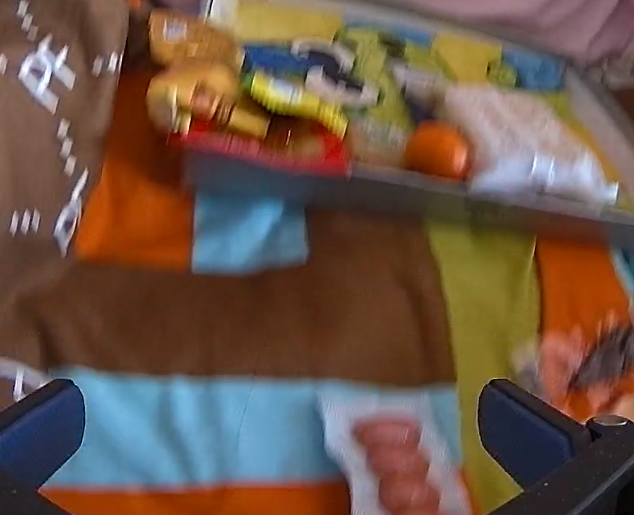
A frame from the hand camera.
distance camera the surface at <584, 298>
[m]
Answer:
0.350 m
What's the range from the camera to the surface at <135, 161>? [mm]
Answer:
322 mm
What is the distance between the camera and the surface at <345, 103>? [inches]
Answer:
16.3 in
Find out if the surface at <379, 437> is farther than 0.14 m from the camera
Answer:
Yes
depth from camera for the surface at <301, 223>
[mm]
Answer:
333 mm
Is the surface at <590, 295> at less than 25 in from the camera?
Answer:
Yes
